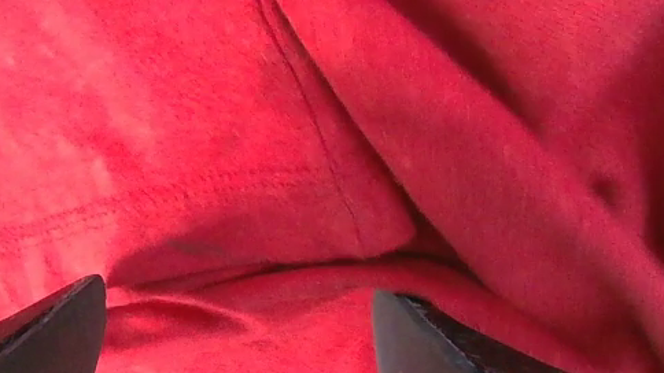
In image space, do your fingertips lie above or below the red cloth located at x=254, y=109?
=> In the image, the fingertips are below the red cloth located at x=254, y=109.
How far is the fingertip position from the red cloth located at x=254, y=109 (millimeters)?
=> It measures 50 millimeters.
